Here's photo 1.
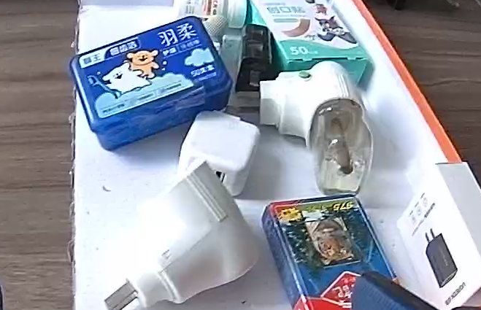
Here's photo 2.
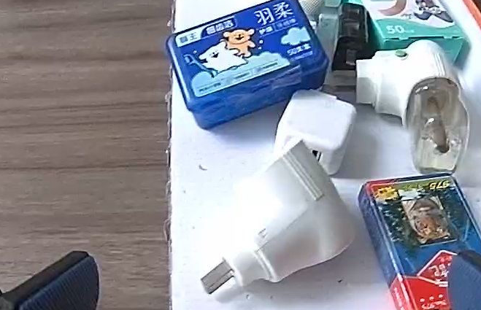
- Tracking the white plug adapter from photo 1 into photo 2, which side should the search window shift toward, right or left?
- Right
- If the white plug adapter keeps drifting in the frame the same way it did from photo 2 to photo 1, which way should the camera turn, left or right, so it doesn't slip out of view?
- Left
